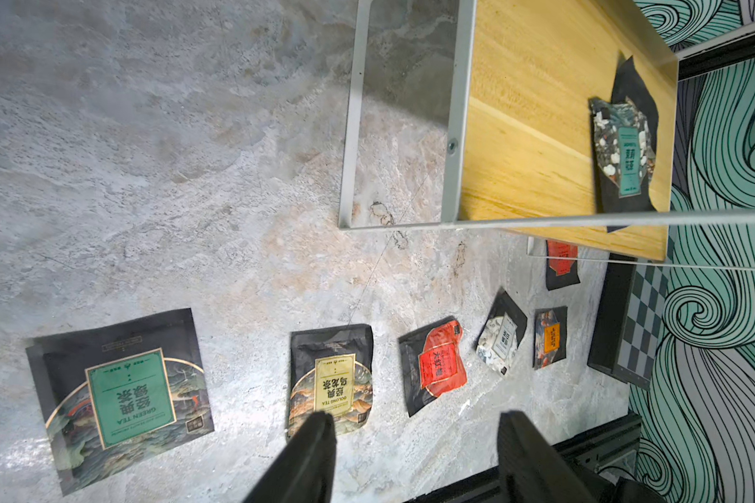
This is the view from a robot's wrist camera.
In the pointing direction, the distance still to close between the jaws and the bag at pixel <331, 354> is 156 mm.
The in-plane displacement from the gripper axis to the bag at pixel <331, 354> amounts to 77 mm to the left and 126 mm down.
